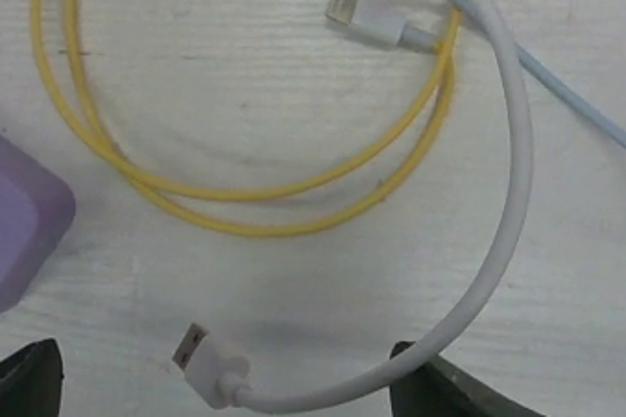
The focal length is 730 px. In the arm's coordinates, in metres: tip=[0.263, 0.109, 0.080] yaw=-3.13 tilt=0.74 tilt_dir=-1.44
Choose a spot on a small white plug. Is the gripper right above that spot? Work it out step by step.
Small white plug: at (213, 366)
Where the gripper would land: (252, 298)
Offset right in the image ≈ -0.012 m
Offset up in the image ≈ -0.021 m
Image right, in the arm's axes = (cos(yaw), sin(yaw)) = (cos(-3.13), sin(-3.13)) = (-1.000, -0.012)
Image up, in the arm's axes = (-sin(yaw), cos(yaw)) = (0.012, -1.000)
Move = offset right × image right + offset up × image up = -0.012 × (-1.000, -0.012) + (-0.021) × (0.012, -1.000) = (0.012, 0.021) m
Target = tip + move = (0.263, 0.109) + (0.012, 0.021) = (0.275, 0.130) m
Distance to move = √(0.012² + 0.021²) = 0.024 m
Lined up (within 0.02 m)? 0.024 ≥ 0.02, so no
